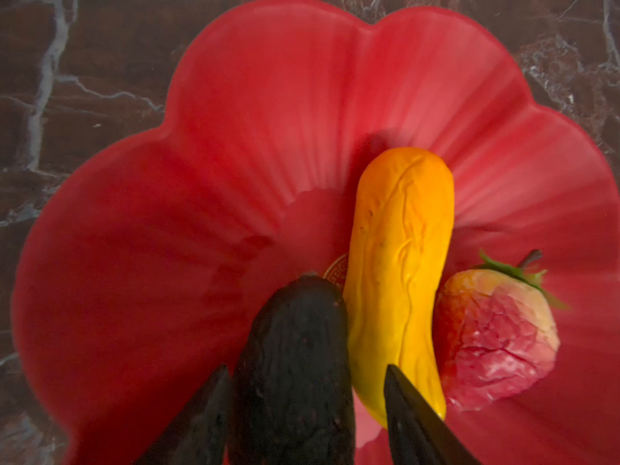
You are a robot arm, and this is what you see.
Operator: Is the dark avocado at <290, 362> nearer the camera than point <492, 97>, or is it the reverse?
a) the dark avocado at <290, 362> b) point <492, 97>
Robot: a)
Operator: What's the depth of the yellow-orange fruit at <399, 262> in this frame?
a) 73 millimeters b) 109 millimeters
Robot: b)
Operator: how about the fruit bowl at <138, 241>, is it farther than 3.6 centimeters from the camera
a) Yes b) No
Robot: a)
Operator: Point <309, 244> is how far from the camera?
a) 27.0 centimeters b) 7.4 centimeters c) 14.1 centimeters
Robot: c)
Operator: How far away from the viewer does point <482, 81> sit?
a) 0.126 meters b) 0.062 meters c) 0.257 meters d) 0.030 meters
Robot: a)
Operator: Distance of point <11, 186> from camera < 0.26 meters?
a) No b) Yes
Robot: b)
